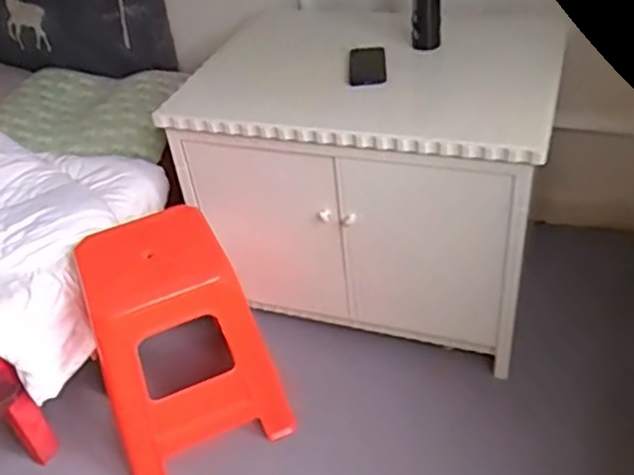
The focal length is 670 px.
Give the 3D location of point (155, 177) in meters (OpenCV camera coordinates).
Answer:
(-0.411, -0.152, 1.691)

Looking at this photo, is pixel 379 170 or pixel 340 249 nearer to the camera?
pixel 379 170

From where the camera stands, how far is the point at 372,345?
1.721 m

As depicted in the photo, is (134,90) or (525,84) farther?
(134,90)

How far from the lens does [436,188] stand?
4.191ft

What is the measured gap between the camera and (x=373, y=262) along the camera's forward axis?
1.479 m

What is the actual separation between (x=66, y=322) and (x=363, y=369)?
74.4cm

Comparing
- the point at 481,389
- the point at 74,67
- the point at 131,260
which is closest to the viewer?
the point at 131,260

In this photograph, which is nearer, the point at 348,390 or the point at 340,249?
the point at 340,249

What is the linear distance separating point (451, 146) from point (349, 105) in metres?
0.331

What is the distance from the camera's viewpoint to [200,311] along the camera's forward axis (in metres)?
1.272

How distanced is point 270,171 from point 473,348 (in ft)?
2.099

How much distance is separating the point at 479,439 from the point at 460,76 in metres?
0.826

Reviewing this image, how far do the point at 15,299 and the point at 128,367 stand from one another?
0.300 meters

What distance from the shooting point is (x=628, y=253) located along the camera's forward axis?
5.929 feet

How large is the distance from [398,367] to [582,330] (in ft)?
1.549

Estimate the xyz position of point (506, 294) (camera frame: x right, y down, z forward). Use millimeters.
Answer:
(393, 118, 1386)

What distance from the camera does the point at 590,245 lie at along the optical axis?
1.856 meters

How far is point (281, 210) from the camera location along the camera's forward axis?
1.472 meters

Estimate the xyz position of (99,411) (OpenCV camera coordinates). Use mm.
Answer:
(-515, 413, 1571)

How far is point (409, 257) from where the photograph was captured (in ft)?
4.708

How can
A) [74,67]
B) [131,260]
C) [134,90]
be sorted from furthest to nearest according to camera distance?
1. [74,67]
2. [134,90]
3. [131,260]

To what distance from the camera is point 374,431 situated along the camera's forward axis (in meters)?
1.676
